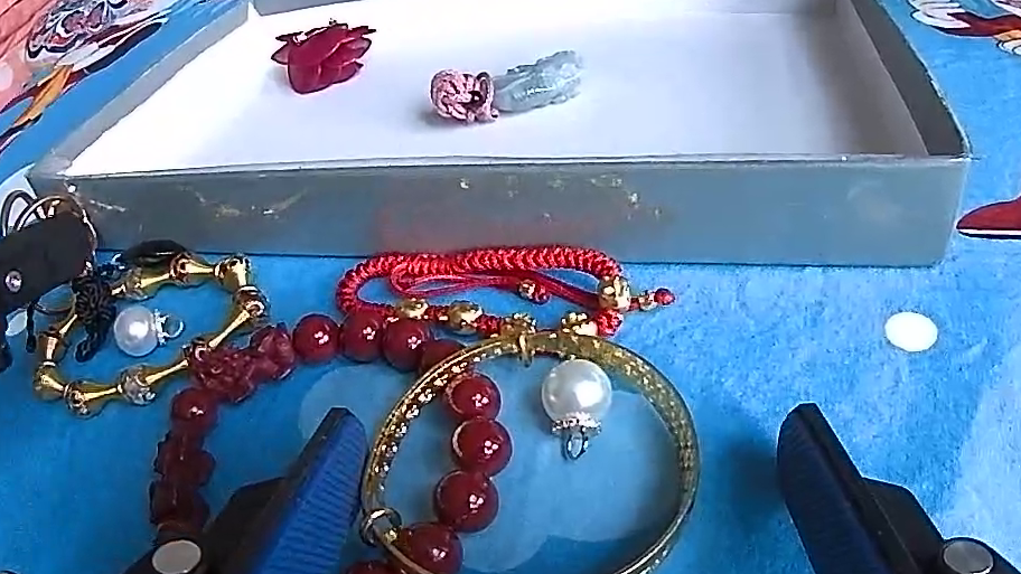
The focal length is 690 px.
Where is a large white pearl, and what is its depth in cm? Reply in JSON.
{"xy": [572, 394], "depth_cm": 13.2}
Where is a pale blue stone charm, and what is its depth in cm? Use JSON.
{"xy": [554, 81], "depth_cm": 23.3}
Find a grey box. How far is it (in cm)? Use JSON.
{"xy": [827, 207], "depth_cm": 15.1}
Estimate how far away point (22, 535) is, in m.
0.118
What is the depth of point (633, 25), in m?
0.282
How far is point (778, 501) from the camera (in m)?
0.118
